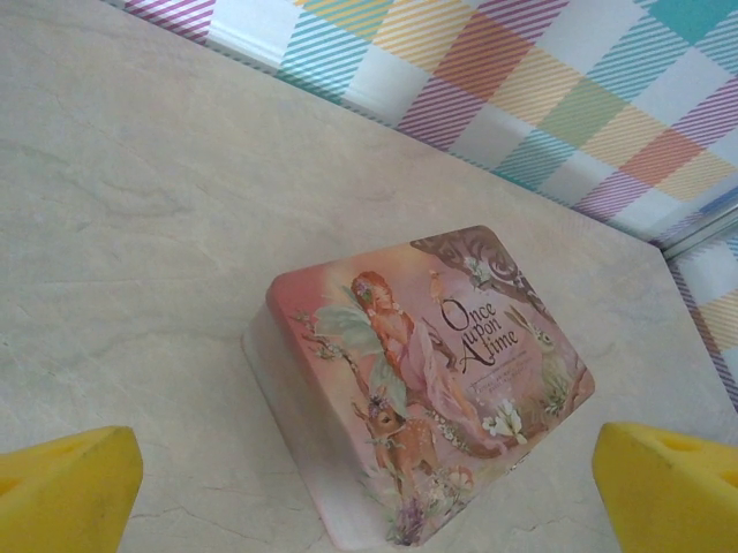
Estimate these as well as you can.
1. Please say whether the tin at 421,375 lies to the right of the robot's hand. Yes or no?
yes
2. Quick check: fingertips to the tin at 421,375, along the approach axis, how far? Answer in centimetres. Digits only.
17.6
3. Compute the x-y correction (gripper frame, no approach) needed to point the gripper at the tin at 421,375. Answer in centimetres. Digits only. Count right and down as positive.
3.9, 11.9
